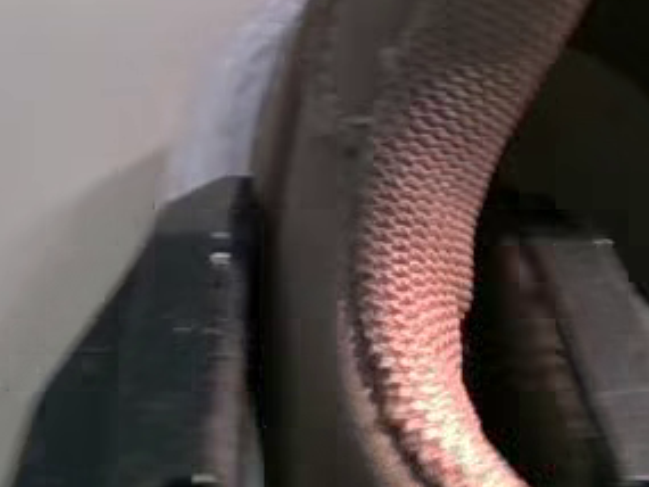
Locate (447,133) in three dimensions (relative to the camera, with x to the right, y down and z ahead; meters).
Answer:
(0.009, -0.008, 0.065)

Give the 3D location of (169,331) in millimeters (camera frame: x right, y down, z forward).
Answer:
(-11, 6, 65)

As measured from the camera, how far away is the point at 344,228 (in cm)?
6.5

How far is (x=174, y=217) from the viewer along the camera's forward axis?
0.264 feet

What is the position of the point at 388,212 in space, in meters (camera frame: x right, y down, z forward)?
(0.004, -0.002, 0.064)

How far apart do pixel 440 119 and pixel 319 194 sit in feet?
0.036

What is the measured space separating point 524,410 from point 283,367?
0.059ft

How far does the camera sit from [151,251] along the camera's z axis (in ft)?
0.246

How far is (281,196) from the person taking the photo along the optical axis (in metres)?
0.076

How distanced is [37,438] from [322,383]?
0.020 metres

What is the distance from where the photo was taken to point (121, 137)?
0.149 metres

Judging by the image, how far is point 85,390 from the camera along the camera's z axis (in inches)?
2.46

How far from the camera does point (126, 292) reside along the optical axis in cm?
7.0

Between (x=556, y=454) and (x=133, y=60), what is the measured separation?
113 mm

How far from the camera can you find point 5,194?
0.141 metres

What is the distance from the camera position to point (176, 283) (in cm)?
6.9
